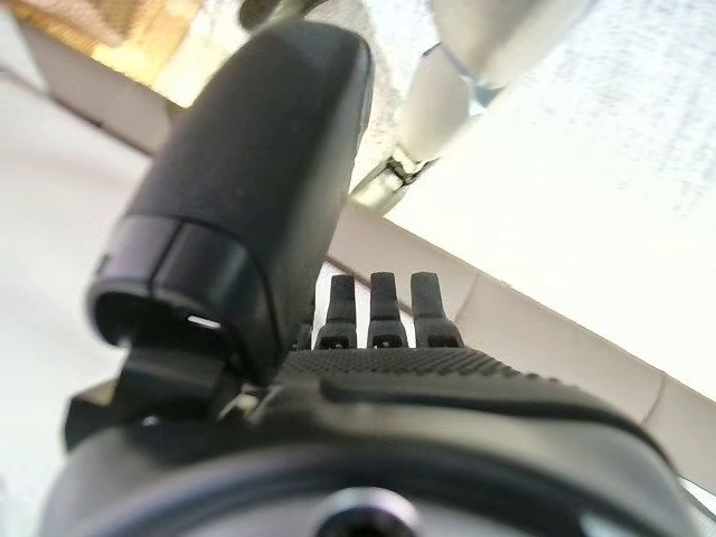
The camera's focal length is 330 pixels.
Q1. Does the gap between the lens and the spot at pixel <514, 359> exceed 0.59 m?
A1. no

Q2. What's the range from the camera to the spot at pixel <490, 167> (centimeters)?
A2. 54.9 cm

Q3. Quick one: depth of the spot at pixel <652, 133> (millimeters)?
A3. 523 mm

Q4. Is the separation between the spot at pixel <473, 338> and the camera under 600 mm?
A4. yes

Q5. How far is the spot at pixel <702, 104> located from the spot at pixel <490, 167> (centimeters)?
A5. 33.5 cm

